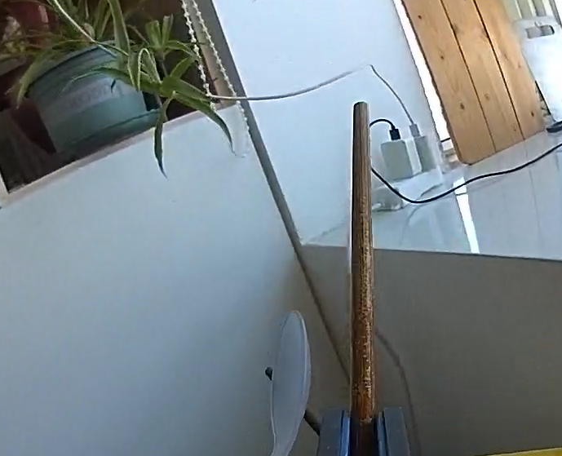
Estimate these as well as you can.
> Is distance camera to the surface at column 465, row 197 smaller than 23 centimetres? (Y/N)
N
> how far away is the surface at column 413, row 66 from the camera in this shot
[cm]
72.9 centimetres
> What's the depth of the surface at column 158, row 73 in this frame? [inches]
16.6 inches
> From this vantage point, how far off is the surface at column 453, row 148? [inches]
30.1 inches
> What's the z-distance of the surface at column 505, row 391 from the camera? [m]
0.409 metres
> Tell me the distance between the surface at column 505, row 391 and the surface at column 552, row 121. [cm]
66.3 centimetres
